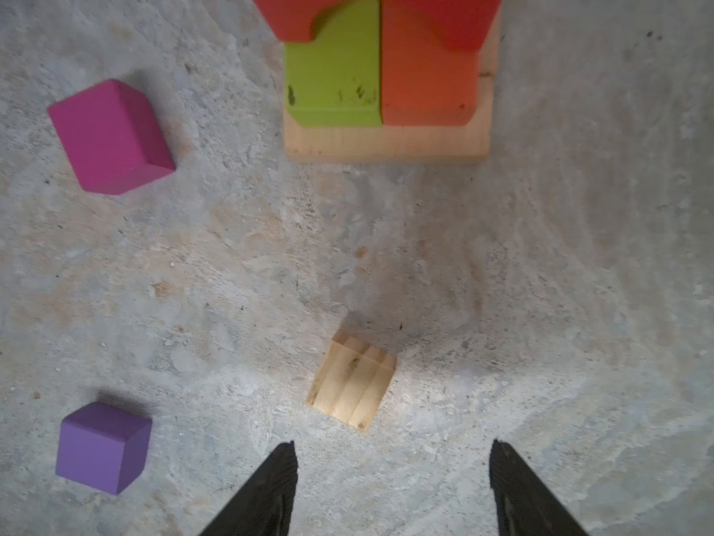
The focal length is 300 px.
After rotating the photo 90 degrees clockwise, is the pink block @ x=105, y=123 higher or lower than the lime green block @ x=331, y=94?
higher

If someone meant to list the pink block @ x=105, y=123 and the lime green block @ x=331, y=94 from left to right but mistakenly went right to left, which would they name first, the pink block @ x=105, y=123 or the lime green block @ x=331, y=94?
the lime green block

